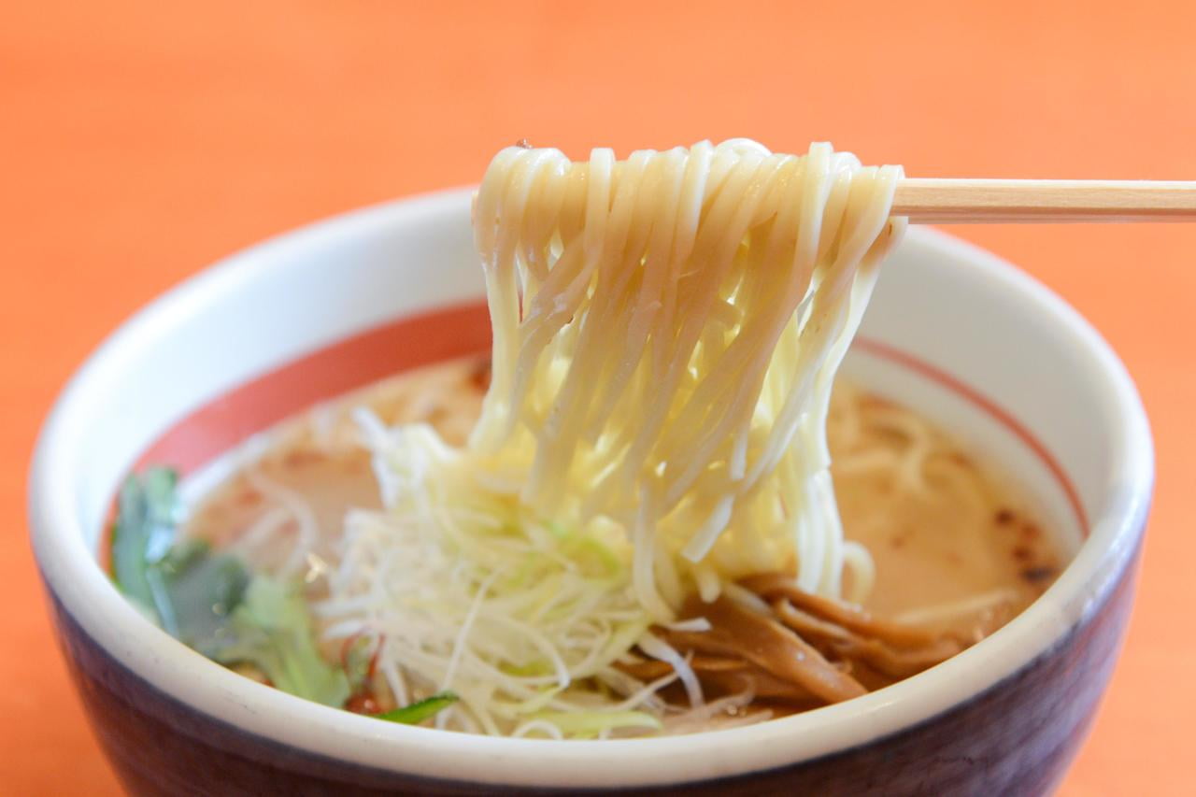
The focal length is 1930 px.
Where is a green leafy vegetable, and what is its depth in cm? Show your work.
Position in the image: (216, 595)
Edge pixels: (118, 511), (342, 705)
Size in pixels = sqrt((342 - 118)^2 + (705 - 511)^2) = 296 px
Physical size ≈ 5.7 cm
Depth = focal length * physical size / size in pixels = 1930 * 5.7 / 296 = 37.2 cm
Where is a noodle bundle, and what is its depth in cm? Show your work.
Position in the image: (682, 350)
Edge pixels: (653, 153), (710, 599)
Size in pixels = sqrt((710 - 653)^2 + (599 - 153)^2) = 450 px
Physical size ≈ 7.5 cm
Depth = focal length * physical size / size in pixels = 1930 * 7.5 / 450 = 32.2 cm
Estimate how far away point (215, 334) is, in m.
0.400
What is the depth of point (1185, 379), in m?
0.482
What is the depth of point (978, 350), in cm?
39.4
